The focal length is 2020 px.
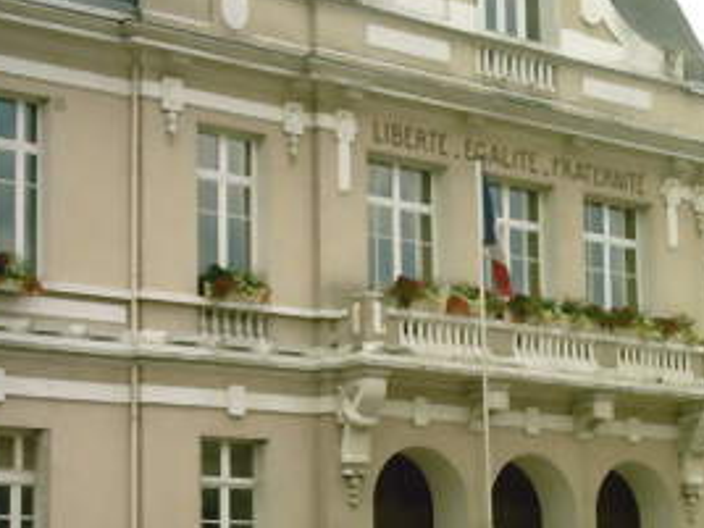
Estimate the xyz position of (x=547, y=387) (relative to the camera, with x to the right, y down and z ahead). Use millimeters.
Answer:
(2991, 1887, 30745)

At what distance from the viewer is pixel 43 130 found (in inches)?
1077

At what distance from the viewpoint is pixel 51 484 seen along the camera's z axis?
26.4 meters

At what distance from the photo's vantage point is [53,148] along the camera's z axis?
27.1 m

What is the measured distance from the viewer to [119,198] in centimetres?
2766

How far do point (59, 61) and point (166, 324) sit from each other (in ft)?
12.6

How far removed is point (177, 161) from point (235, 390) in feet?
10.8

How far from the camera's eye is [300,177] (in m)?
29.5

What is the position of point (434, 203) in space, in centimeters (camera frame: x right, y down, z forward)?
(129, -94, 3139)

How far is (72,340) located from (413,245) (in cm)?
649

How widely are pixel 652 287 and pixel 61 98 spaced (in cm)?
1138

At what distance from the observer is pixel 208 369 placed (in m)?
28.0

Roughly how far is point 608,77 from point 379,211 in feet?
17.5

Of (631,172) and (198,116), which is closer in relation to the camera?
(198,116)

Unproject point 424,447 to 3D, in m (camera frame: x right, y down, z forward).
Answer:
(1.07, 2.73, 29.85)

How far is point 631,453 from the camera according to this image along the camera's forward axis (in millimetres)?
32554

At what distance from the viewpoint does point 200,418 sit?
91.6 ft

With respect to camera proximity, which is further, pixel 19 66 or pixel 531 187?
pixel 531 187

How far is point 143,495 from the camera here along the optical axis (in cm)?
2718

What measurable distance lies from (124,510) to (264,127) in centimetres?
599

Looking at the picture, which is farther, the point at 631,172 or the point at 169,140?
the point at 631,172
